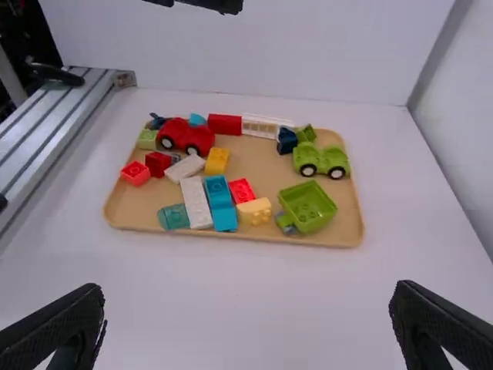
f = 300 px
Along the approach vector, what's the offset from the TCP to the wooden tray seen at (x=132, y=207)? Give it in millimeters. 324 mm.
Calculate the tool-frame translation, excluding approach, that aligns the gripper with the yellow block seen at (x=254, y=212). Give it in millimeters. You'd move 8 mm right and 139 mm down.
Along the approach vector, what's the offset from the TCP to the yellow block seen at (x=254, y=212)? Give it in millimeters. 292 mm.
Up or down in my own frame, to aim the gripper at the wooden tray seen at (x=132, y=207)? The gripper should go down.
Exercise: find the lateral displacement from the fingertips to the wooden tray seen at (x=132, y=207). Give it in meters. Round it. My estimate is 0.17 m left.
